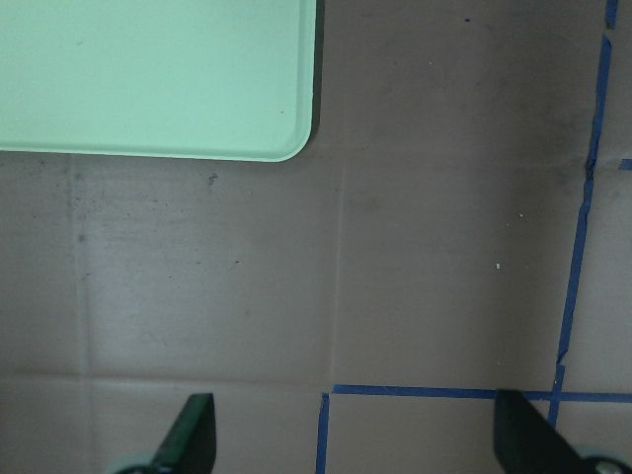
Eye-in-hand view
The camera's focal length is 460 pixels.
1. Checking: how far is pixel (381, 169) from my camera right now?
~428 millimetres.
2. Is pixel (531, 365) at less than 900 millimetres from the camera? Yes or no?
Yes.
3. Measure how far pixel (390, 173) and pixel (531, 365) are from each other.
~246 millimetres.
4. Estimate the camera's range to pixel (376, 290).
~450 millimetres.
